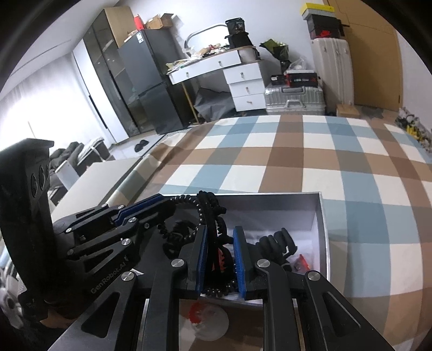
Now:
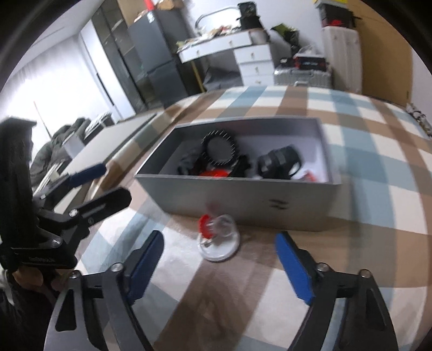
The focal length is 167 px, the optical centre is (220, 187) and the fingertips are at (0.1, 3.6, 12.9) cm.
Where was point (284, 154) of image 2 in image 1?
[277, 241]
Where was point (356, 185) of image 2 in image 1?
[353, 254]
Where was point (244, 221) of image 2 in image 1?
[233, 307]
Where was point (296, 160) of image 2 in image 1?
[290, 248]
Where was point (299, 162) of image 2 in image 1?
[293, 249]
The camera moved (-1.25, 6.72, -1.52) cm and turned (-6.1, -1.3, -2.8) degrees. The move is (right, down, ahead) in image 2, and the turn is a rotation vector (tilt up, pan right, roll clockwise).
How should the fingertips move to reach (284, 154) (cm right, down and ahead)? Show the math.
Match in image 1: (277, 241)
Lens distortion: too large to triangulate
Depth ≈ 14.4 cm
Right of the camera ≈ 5.9 cm
Down from the camera ≈ -3.1 cm
From the fingertips = (right, down, depth) − fingertips = (5.9, -3.1, 14.4) − (0.1, 3.6, 12.9) = (5.8, -6.7, 1.5) cm
Would the fingertips close on that exact spot? no
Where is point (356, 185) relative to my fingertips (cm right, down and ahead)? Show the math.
Match in image 1: (353, 254)
Lens distortion: too large to triangulate
Depth ≈ 14.5 cm
Right of the camera ≈ 15.6 cm
Down from the camera ≈ -0.2 cm
From the fingertips = (right, down, depth) − fingertips = (15.6, -0.2, 14.5) − (0.1, 3.6, 12.9) = (15.5, -3.8, 1.6) cm
Would the fingertips close on that exact spot? no
